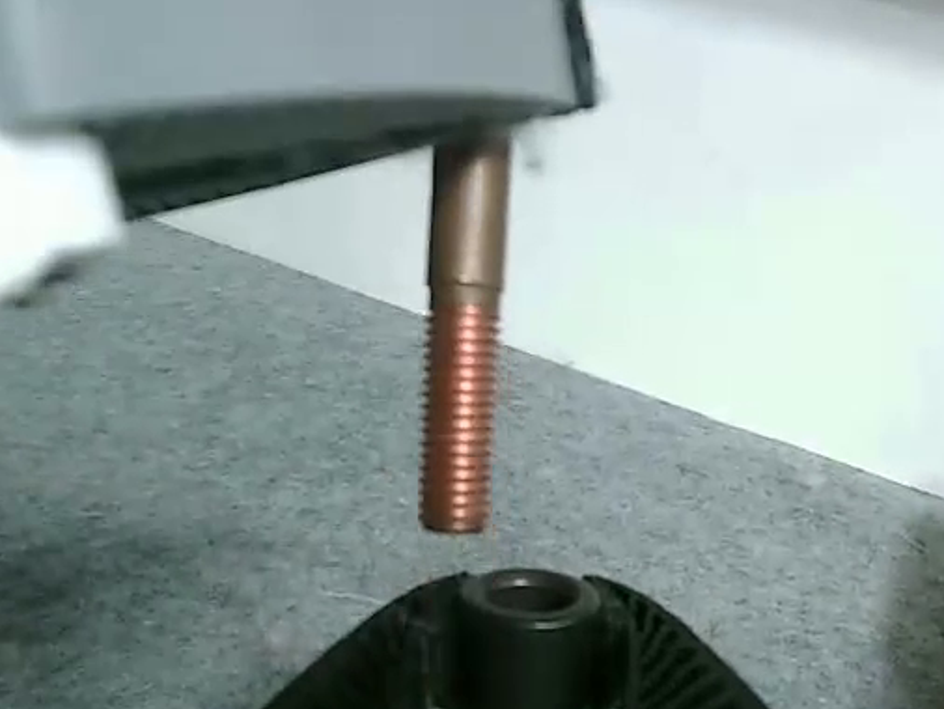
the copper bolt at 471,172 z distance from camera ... 11.1 cm.
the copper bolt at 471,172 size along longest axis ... 5.2 cm.
